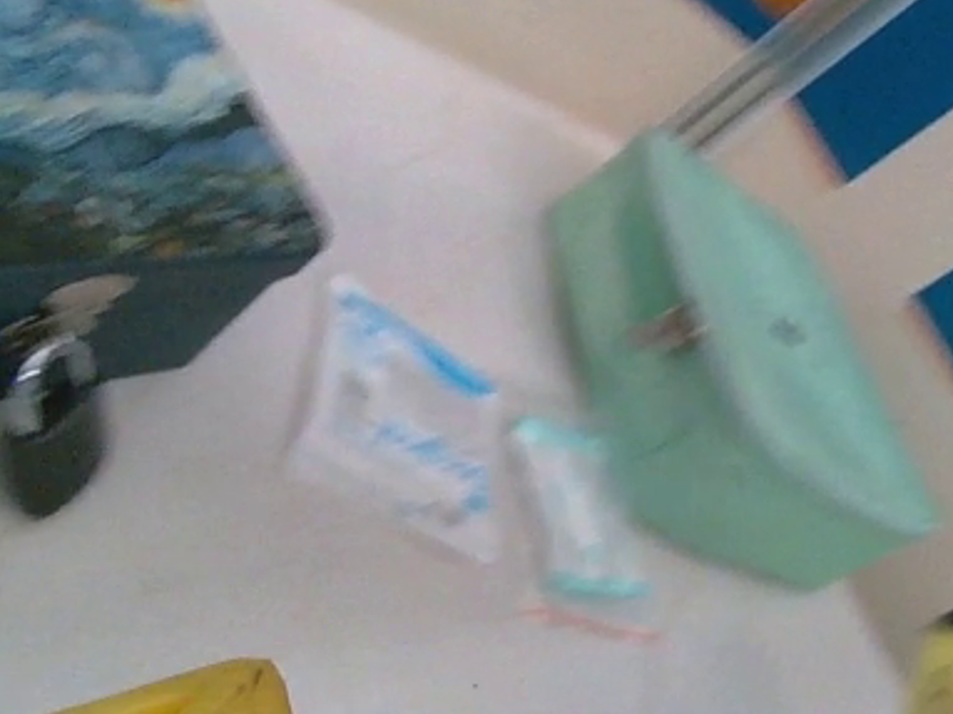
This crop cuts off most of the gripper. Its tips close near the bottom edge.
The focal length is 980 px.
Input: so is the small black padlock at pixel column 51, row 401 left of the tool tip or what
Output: Yes
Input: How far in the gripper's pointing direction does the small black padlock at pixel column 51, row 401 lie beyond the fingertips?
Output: 156 mm
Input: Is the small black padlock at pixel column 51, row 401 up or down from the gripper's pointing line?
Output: Down
